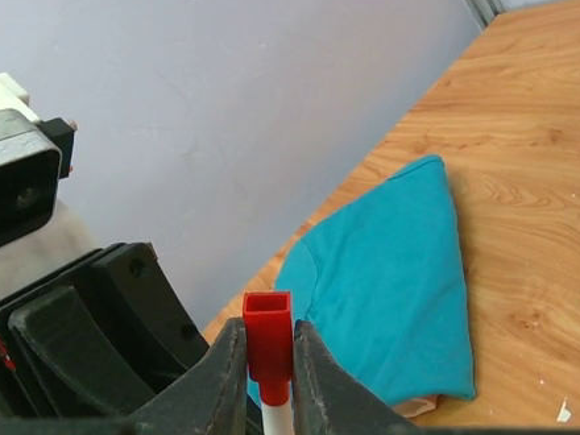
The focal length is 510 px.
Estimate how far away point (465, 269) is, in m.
0.47
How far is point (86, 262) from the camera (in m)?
0.19
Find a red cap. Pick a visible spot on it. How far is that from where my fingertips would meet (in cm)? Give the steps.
Where the fingertips would meet: at (253, 332), depth ≈ 14.9 cm
Red cap: at (266, 307), depth ≈ 14.5 cm
Ahead = object depth − fingertip depth = 14.5 − 14.9 = -0.4 cm
Right of the fingertips ≈ 0.4 cm
Down from the fingertips ≈ -0.7 cm
Total distance = √(ahead² + right² + down²) = √((-0.4)² + 0.4² + (-0.7)²) = 0.9 cm
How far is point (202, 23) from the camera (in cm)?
68.7
